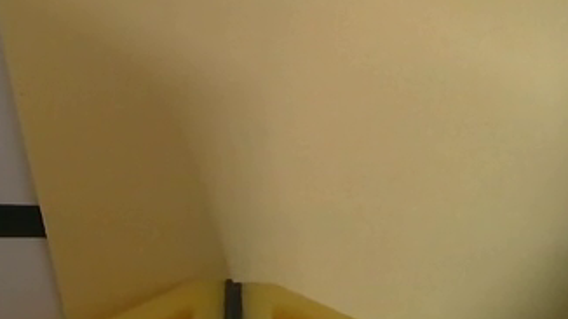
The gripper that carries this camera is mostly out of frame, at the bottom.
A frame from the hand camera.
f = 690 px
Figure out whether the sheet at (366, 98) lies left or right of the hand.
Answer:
right
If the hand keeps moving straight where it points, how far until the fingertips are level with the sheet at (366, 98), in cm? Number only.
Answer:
2.5
